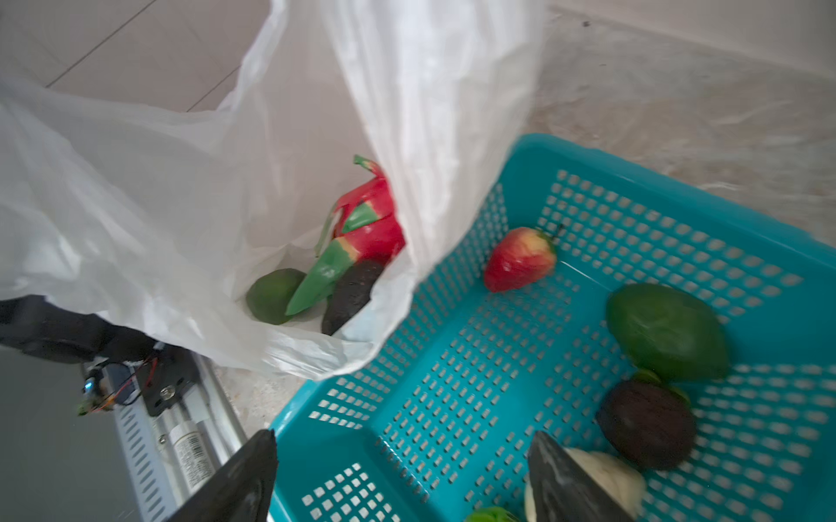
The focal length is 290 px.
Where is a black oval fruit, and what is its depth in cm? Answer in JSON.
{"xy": [645, 419], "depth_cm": 20.8}
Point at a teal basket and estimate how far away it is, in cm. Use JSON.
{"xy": [405, 439], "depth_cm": 29.0}
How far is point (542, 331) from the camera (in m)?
0.295
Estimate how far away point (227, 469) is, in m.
0.073
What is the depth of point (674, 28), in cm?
38.9
